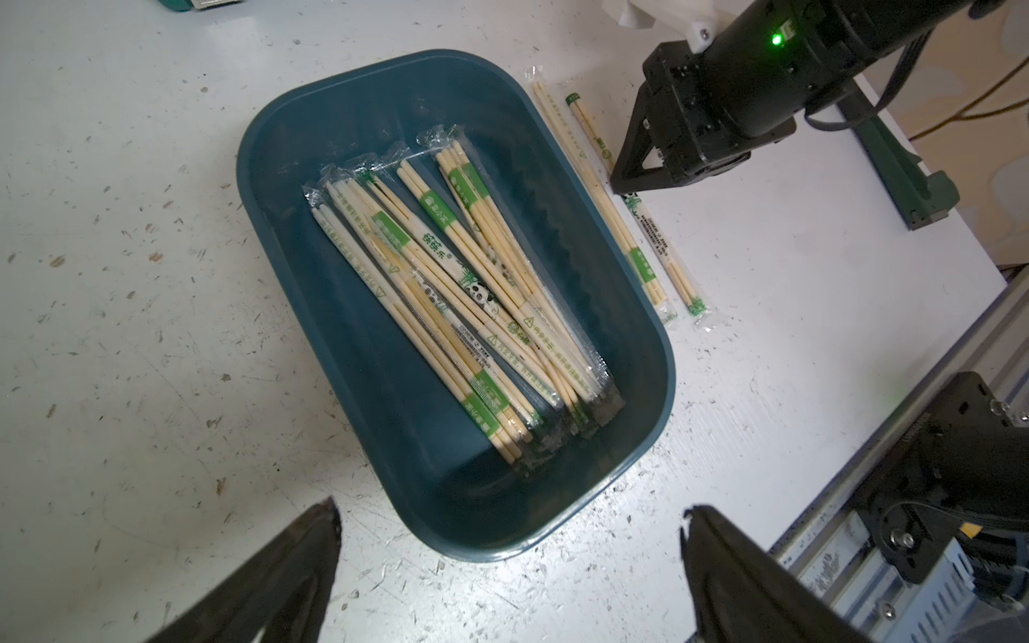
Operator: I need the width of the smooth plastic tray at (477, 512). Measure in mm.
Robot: 165
